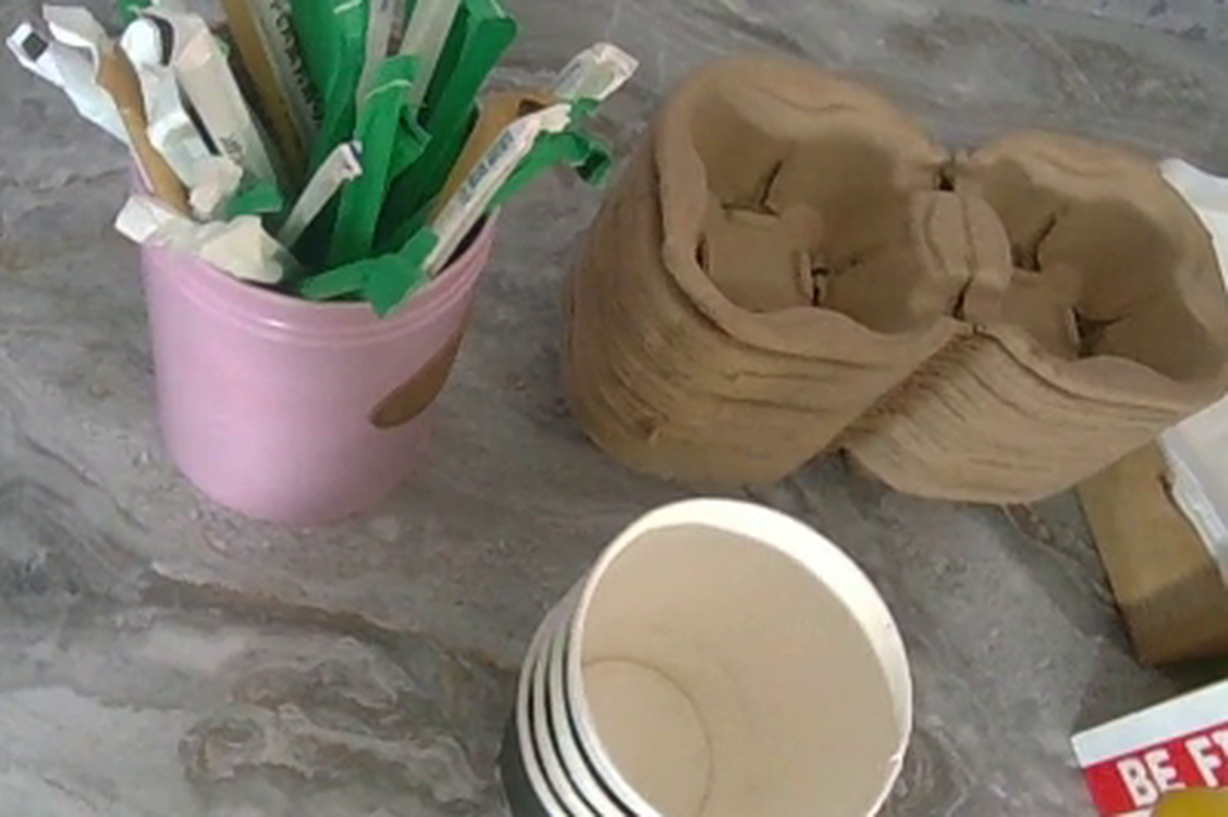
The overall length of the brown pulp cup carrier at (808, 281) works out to 9 inches.
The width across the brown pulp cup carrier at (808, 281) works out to 5 inches.
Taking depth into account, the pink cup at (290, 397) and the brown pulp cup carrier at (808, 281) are 7 inches apart.
